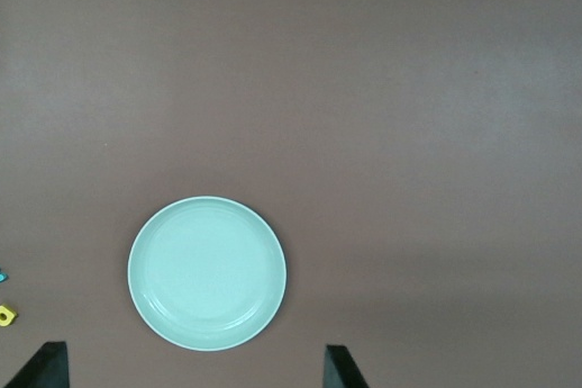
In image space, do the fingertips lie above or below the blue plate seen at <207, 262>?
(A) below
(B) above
A
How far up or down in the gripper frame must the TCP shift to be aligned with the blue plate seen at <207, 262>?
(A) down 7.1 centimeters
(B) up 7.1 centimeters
A
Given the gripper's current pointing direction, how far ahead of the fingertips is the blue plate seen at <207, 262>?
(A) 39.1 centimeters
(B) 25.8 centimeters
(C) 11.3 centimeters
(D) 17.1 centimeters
A
